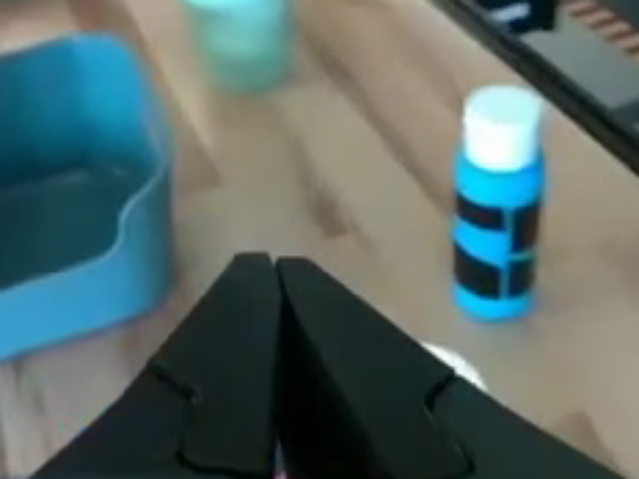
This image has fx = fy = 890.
Could you tell me how far apart the spot at pixel (x=235, y=39) and the spot at pixel (x=353, y=183) really are? Answer in m.
0.113m.
Please report the distance between the lens and the spot at pixel (x=629, y=422). Answer in m.
0.353m.
Find the depth of the spot at pixel (x=604, y=298). Answer in m.
0.397m.
Give me the direct distance from the spot at pixel (x=323, y=411) to the spot at pixel (x=64, y=147). Answer in m.
0.415m.
What distance is the spot at pixel (x=64, y=147) from the camera at? Answer in m.
0.468m.
For the spot at pixel (x=549, y=254) and the spot at pixel (x=235, y=39), which is farther from the camera?
The spot at pixel (x=235, y=39).
The spot at pixel (x=323, y=411) or the spot at pixel (x=353, y=183), which one's closer?
The spot at pixel (x=323, y=411).
Between the spot at pixel (x=549, y=254) and the spot at pixel (x=604, y=298), how far is it? Answer in m.
0.033m.
